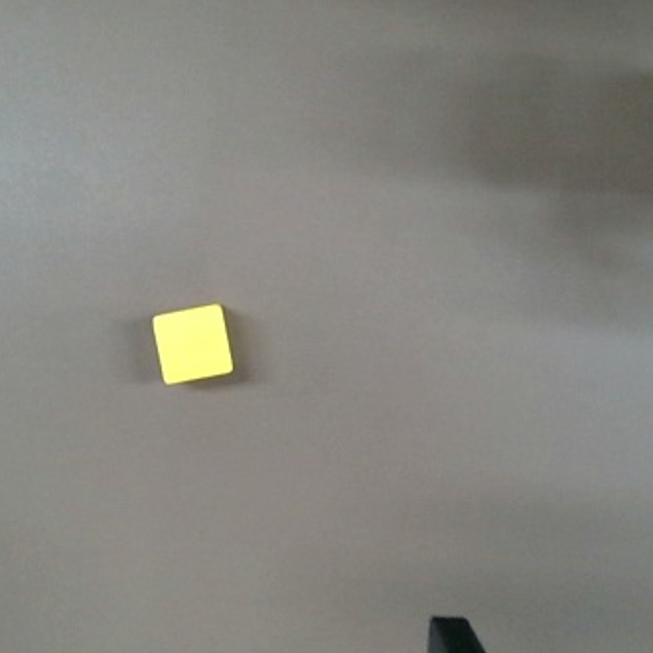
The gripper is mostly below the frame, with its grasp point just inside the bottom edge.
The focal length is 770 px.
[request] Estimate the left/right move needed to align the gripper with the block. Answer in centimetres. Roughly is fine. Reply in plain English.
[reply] Measured sideways from the fingers, the position of the block is 3 centimeters to the left.
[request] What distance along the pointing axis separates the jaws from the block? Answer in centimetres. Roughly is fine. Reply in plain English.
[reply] The along-axis distance from the fingertips to the block works out to 39 centimeters.
